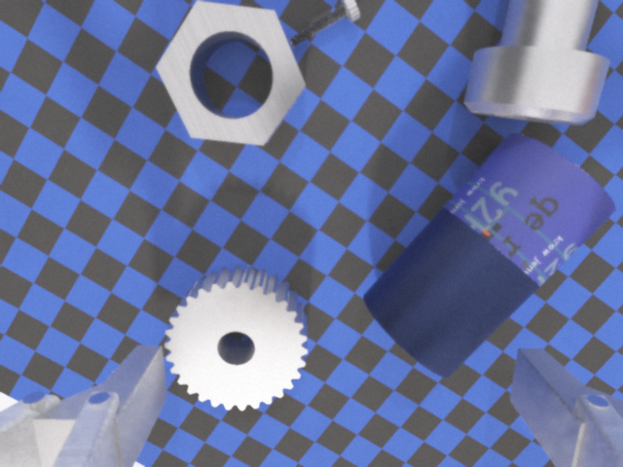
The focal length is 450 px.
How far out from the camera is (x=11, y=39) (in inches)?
4.87

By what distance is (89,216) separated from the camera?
13.7 centimetres

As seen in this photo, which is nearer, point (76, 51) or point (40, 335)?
point (76, 51)

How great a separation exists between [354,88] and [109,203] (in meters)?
0.081

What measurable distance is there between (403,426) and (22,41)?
16.9 cm

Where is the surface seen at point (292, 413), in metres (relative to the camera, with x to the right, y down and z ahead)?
(-0.007, 0.063, 0.157)

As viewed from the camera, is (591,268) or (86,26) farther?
(591,268)

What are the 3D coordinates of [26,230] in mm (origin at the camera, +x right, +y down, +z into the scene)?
(-88, -1, 138)

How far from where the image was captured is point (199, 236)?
13.9 centimetres

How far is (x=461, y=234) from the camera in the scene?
0.370ft

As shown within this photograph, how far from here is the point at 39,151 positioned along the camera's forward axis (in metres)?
0.132

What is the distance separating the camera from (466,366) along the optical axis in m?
0.153

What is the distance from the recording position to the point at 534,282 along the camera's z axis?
0.369 feet

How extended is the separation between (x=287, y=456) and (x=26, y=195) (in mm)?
123

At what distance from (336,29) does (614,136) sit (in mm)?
89

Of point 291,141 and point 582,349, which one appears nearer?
point 291,141

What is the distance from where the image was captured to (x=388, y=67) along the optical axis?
0.418 ft

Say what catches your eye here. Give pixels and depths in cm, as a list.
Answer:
- nut (195, 56): 11.2 cm
- battery (487, 252): 10.9 cm
- gear (230, 356): 13.8 cm
- bolt (328, 20): 11.9 cm
